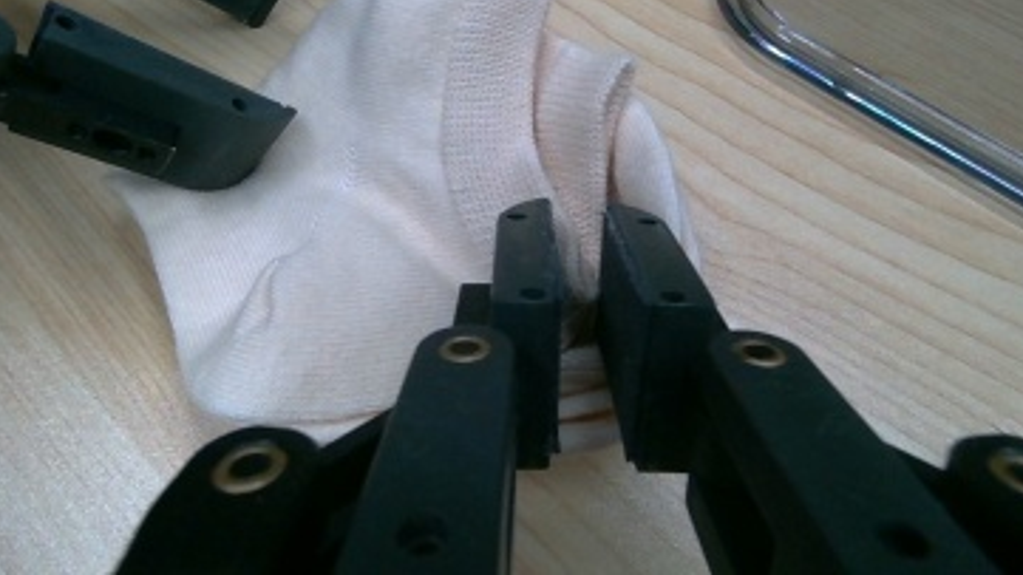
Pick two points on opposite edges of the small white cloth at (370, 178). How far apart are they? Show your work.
Real span ≈ 8.6 cm
Edges: (163, 285), (610, 56)
Span in pixels = √((610 − 163)² + (285 − 56)²) = 502 px
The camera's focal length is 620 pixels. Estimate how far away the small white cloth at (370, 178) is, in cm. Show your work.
Distance from the camera = focal length × real span ÷ span in pixels = 620 × 8.6 ÷ 502 = 10.6 cm
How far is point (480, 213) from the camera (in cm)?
10.2
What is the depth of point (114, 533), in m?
0.10
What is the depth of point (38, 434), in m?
0.11
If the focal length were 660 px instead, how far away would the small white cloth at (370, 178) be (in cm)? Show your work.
Distance from the camera = focal length × real span ÷ span in pixels = 660 × 8.6 ÷ 502 = 11.3 cm
